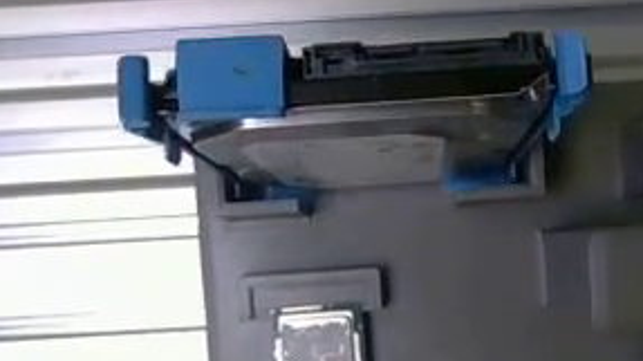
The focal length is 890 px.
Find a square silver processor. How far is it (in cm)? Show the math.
Location: (314, 341)
Endpoints: (276, 354), (361, 348)
Size in pixels = √((361 - 276)² + (354 - 348)²) = 85 px
True size ≈ 3.4 cm
Distance = focal length × true size / size in pixels = 890 × 3.4 / 85 = 35.6 cm
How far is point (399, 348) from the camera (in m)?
0.37
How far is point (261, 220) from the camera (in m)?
0.36
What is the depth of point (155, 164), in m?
0.37
